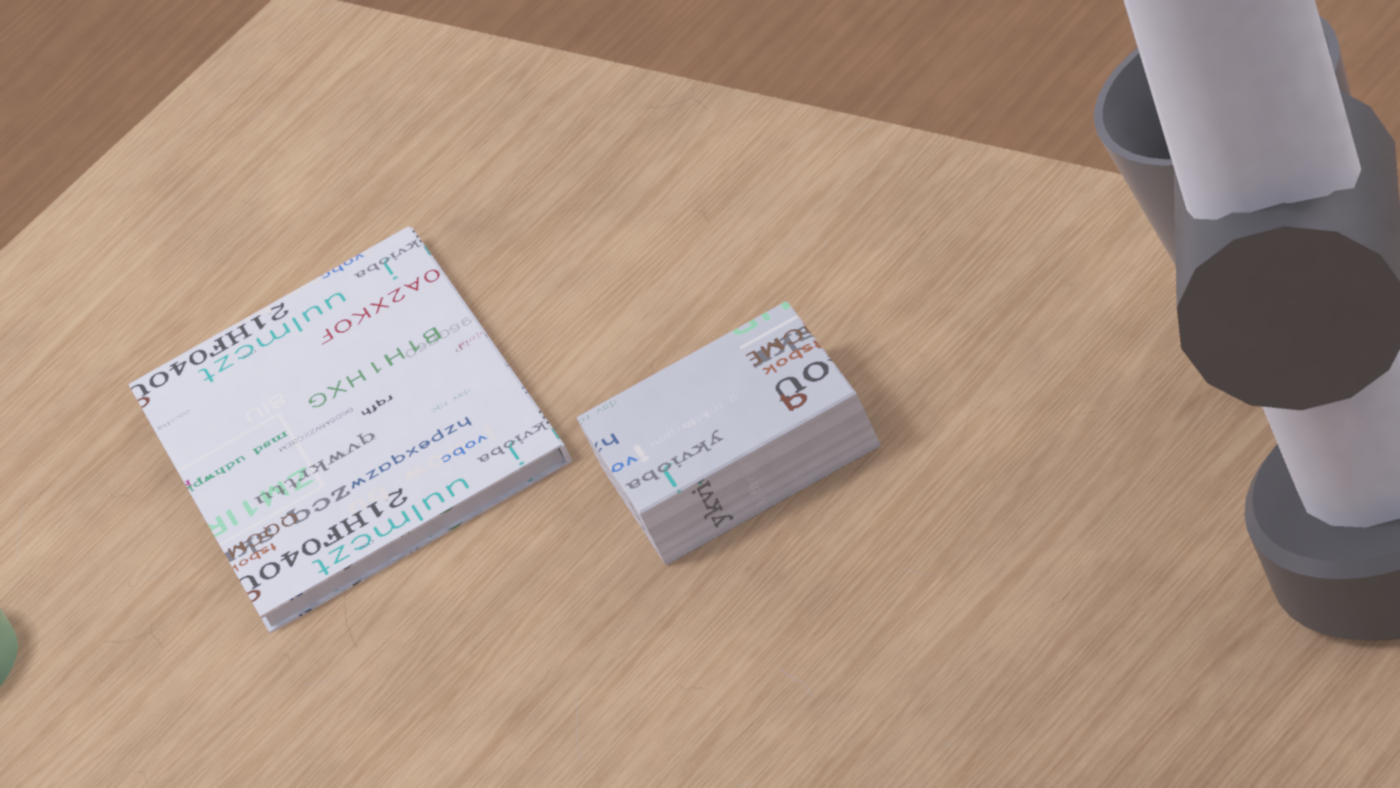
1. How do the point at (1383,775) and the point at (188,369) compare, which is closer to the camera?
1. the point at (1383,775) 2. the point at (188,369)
1
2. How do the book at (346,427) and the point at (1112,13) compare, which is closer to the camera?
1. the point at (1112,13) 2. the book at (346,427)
2
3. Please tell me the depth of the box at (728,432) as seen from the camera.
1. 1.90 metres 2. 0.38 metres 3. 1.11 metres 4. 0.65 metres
1
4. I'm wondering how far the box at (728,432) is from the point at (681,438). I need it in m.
0.02 metres
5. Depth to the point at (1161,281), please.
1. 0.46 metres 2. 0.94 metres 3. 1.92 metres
3
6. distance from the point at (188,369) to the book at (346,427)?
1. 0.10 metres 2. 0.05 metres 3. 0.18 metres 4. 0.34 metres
1
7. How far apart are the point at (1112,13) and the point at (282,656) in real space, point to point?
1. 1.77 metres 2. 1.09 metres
1
